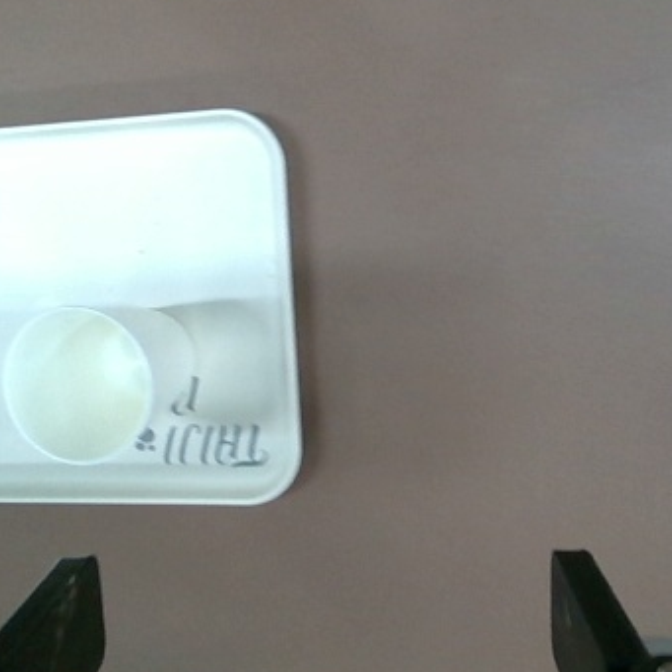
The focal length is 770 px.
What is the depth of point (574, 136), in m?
0.399
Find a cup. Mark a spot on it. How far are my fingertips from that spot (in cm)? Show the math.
Where the fingertips would meet: pixel (327, 566), depth ≈ 16.4 cm
Cup: pixel (89, 373), depth ≈ 42.7 cm
Forward = object depth − fingertip depth = 42.7 − 16.4 = 26.3 cm
Right of the fingertips ≈ -15.1 cm
Down from the fingertips ≈ -1.2 cm
Total distance = √(forward² + right² + down²) = √(26.3² + (-15.1)² + (-1.2)²) = 30.4 cm
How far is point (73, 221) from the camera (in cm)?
44.3
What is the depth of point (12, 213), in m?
0.449
